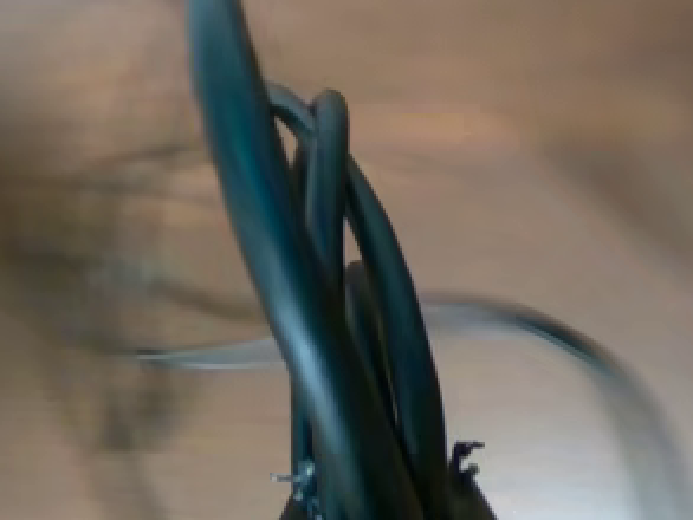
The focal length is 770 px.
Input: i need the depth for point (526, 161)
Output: 261 millimetres
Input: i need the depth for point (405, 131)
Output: 287 millimetres
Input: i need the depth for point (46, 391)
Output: 370 millimetres
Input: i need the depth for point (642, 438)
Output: 230 millimetres
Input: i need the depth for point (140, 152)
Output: 357 millimetres
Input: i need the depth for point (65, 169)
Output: 384 millimetres
